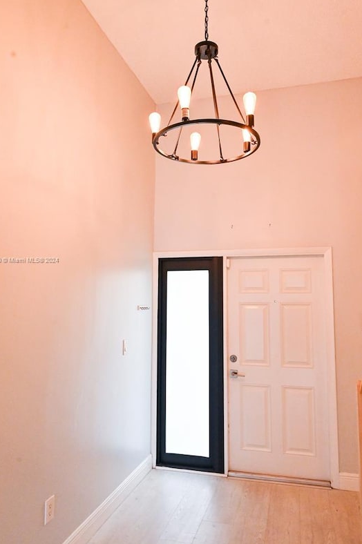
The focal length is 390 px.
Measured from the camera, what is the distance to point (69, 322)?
95.8 inches

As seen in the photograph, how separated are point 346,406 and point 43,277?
8.67ft

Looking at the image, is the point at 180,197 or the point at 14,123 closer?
the point at 14,123

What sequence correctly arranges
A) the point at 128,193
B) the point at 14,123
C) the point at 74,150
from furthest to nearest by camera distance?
the point at 128,193
the point at 74,150
the point at 14,123

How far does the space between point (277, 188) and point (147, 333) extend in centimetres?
181

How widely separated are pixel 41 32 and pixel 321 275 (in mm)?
2762

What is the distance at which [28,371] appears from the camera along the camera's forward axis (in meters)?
2.07

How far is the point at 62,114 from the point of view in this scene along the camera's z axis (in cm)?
239

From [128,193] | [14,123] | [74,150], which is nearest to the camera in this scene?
[14,123]

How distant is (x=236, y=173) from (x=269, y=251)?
2.67 ft

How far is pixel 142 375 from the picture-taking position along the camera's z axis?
3.56m

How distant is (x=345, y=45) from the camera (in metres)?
2.99

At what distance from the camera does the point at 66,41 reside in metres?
2.44

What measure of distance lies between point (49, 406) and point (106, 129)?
1982 mm

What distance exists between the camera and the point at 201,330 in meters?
3.72

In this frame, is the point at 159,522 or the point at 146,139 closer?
the point at 159,522

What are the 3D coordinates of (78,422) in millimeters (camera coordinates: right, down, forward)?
(-646, 950, 2518)

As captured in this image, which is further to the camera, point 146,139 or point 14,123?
point 146,139

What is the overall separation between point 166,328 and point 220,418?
95 centimetres

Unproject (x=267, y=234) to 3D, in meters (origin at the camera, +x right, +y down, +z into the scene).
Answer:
(0.79, -0.35, 3.57)

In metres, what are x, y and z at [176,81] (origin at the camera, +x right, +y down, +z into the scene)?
(-0.04, -1.75, 3.54)

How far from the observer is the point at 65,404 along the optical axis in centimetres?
239

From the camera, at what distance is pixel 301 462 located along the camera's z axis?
339cm
